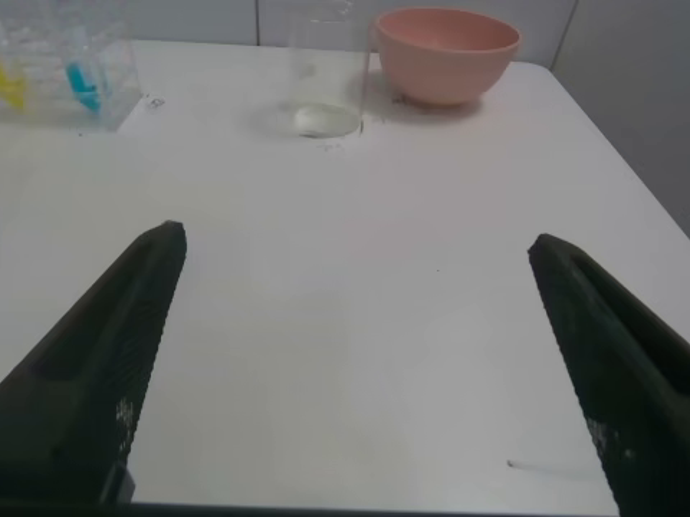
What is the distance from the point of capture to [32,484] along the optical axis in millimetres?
60

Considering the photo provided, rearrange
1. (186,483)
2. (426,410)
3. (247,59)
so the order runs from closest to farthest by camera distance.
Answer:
(186,483) → (426,410) → (247,59)

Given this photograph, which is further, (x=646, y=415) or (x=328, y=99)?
(x=328, y=99)

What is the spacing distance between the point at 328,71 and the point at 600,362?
37.3cm

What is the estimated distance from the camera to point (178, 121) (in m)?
0.46

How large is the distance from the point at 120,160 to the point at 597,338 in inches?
15.89

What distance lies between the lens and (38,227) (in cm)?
32.3

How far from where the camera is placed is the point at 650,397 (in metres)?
0.08

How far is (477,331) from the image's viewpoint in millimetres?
287

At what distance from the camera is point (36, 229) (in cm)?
32.2

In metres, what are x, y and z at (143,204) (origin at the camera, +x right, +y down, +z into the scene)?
(-0.156, -0.042, 0.353)

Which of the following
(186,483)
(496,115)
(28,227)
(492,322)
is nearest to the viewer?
(186,483)

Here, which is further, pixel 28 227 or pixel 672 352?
pixel 28 227

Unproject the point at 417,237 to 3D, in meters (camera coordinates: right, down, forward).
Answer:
(0.053, -0.015, 0.349)

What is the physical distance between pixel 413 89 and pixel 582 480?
387mm

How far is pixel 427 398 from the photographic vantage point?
249 millimetres

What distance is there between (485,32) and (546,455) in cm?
46.6

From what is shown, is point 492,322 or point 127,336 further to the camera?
point 492,322

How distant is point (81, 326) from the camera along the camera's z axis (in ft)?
0.27

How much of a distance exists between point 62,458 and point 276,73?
0.56 meters

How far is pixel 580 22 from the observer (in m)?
0.61

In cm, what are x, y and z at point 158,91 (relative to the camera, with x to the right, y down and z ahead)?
(-20.6, -18.5, 50.4)

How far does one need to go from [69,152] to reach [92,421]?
1.330ft
